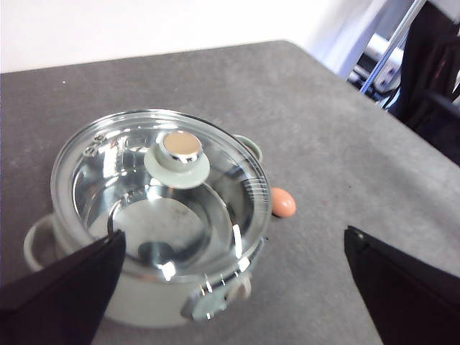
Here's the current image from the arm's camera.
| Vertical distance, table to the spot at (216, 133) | 13.2 cm. |
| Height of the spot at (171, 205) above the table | 1.6 cm. |
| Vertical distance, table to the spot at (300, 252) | 0.0 cm. |
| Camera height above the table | 42.4 cm. |
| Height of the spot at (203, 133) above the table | 12.7 cm. |
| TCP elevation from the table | 31.3 cm. |
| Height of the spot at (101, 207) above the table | 3.8 cm. |
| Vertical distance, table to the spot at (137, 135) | 11.7 cm. |
